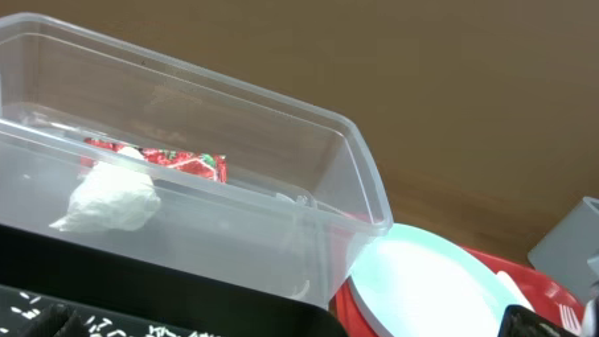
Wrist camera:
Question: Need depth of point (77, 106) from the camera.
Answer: 40.4 cm

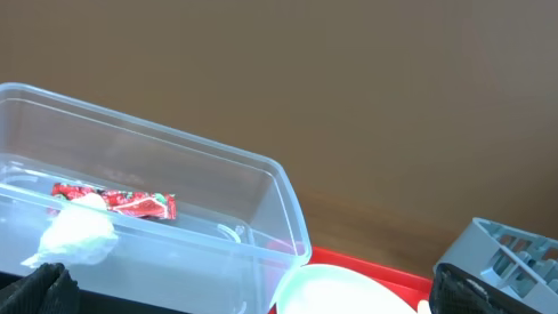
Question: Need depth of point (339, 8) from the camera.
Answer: 56.0 cm

